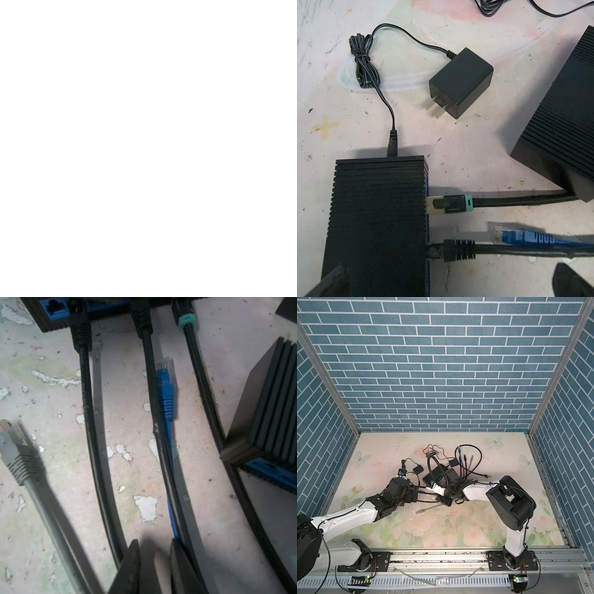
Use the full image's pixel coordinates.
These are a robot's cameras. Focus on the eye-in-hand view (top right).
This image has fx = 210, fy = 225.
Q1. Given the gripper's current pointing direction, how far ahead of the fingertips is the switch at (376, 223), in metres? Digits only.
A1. 0.044

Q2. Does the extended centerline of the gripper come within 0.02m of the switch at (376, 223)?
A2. No.

